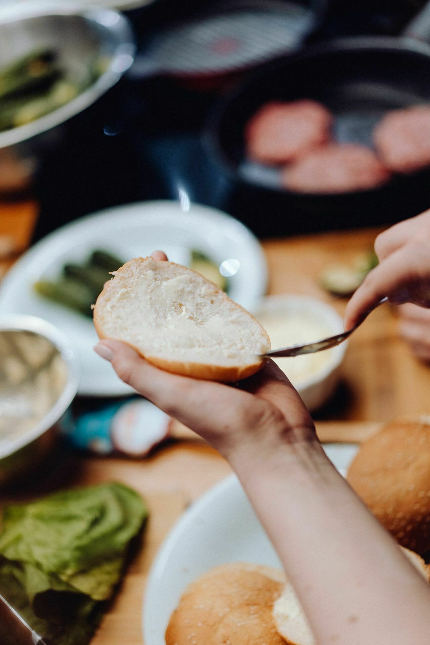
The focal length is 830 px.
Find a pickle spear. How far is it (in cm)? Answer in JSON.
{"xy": [67, 294], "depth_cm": 80.0}
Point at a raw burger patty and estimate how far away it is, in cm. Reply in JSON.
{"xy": [334, 170], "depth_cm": 83.9}
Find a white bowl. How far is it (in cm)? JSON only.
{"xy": [335, 356], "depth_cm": 65.1}
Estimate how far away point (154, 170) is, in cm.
97.6
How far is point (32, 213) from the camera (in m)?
0.95
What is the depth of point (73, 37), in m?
1.02
